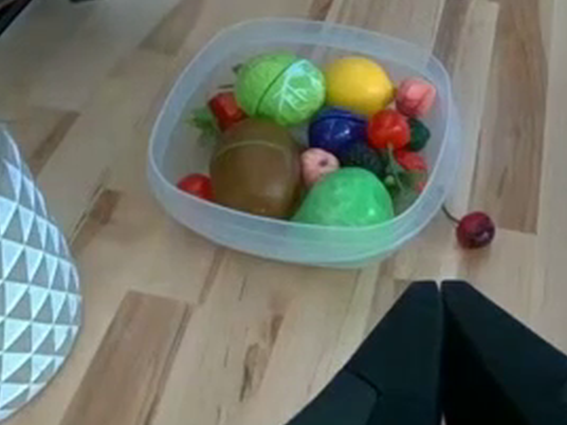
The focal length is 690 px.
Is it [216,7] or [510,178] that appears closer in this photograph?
[510,178]

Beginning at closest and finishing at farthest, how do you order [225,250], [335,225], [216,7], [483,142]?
[335,225], [225,250], [483,142], [216,7]

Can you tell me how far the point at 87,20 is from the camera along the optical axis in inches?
20.99

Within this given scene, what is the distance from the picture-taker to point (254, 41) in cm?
48.2

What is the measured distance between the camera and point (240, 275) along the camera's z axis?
0.39m

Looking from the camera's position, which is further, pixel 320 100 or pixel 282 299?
pixel 320 100

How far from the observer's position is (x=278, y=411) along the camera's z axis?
342mm

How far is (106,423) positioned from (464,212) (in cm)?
22.6

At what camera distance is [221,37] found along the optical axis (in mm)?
485

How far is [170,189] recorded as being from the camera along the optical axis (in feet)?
1.24

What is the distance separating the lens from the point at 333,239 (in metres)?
0.36

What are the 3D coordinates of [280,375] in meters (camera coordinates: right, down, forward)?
(0.000, 0.082, 0.353)

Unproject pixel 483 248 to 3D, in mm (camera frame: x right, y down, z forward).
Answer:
(117, 21, 390)

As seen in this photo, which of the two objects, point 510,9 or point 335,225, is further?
point 510,9

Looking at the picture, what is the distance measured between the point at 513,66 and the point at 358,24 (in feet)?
0.40

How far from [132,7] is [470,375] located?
0.52 meters

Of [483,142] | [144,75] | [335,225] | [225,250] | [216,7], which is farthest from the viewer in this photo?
[216,7]

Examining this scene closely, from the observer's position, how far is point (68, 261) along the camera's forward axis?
364 millimetres

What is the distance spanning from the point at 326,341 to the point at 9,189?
16.8 cm

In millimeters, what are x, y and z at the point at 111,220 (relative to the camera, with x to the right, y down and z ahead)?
(-98, 5, 418)

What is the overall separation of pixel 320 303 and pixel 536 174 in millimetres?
165

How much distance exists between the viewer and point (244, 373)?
35.5 centimetres

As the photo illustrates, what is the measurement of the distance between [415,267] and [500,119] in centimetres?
13.6
